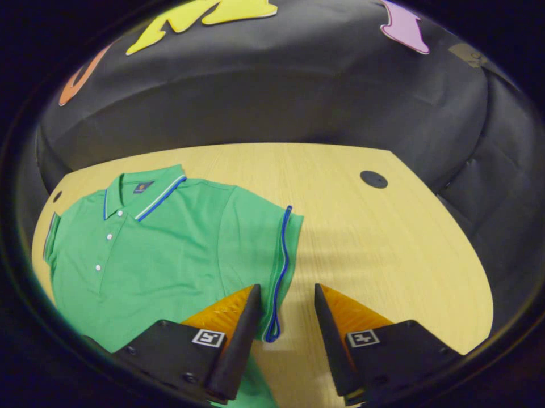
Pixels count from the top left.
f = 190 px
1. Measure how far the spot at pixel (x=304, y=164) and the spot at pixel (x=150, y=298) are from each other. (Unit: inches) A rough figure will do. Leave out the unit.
13
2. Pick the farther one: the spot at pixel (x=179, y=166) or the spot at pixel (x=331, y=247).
spot at pixel (x=179, y=166)
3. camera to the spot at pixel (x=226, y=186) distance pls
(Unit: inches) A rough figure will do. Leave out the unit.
10
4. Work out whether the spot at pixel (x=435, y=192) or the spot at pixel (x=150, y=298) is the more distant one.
spot at pixel (x=435, y=192)
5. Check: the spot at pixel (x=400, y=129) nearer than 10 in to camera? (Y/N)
N
